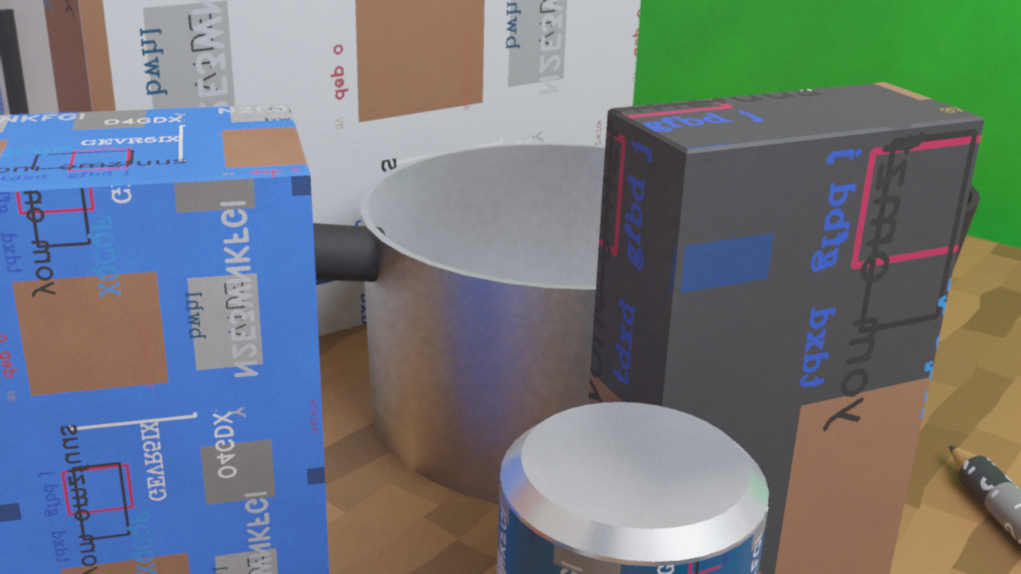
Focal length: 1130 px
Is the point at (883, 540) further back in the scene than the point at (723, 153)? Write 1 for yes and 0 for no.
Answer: 1
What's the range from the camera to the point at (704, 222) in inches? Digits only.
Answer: 10.1
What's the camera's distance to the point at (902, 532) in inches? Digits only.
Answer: 16.8
